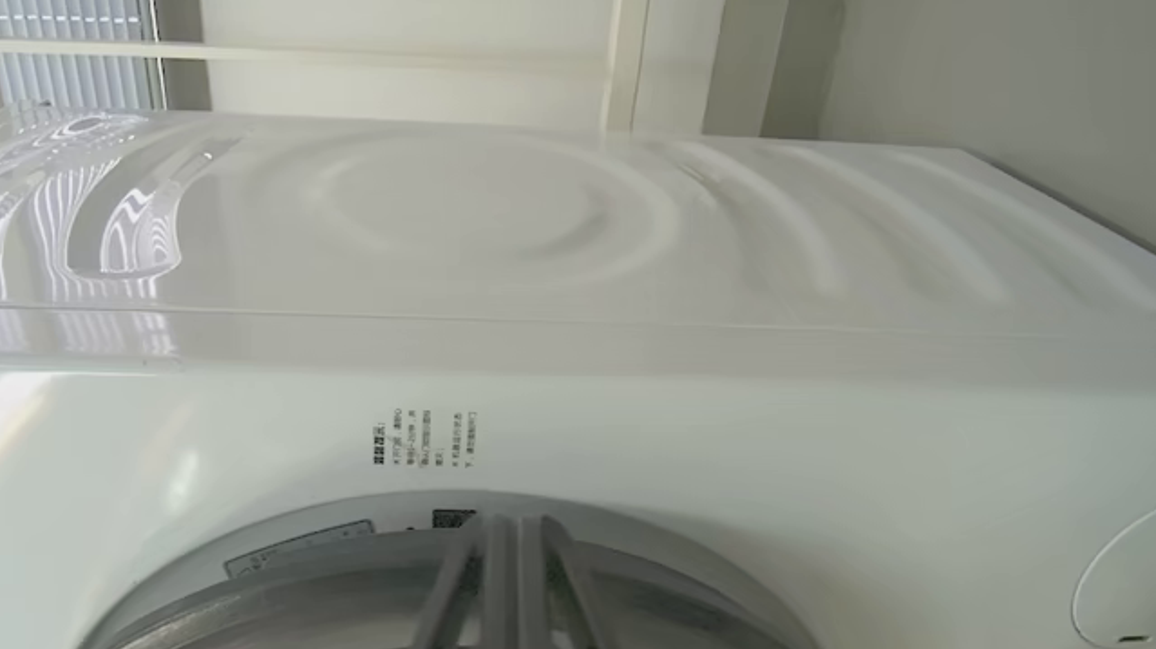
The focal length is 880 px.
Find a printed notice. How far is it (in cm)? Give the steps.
Location: (427, 434)
Endpoints: (371, 436), (478, 436)
Apparent size = 478 - 371 = 107 px
Physical size: about 4.5 cm
Depth = focal length * physical size / apparent size = 880 * 4.5 / 107 = 37.0 cm
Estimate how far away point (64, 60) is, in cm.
104.9
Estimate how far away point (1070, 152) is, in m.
0.62
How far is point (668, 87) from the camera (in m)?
1.08
